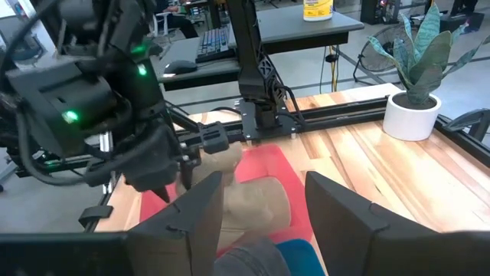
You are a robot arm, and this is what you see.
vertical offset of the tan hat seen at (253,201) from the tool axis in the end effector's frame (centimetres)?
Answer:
You'd move 13.7 cm down.
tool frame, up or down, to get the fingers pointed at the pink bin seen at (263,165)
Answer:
It's down.
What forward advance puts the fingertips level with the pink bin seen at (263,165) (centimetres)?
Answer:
Around 35.1 cm forward.
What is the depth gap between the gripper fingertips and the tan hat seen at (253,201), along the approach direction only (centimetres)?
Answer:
About 18.4 cm.
